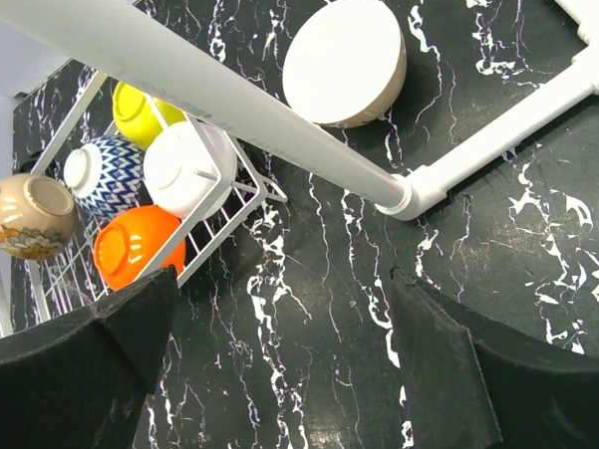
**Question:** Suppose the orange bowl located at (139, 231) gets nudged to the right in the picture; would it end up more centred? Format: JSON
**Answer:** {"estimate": "yes"}

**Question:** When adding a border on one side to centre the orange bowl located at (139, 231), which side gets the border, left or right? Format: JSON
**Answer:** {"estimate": "left"}

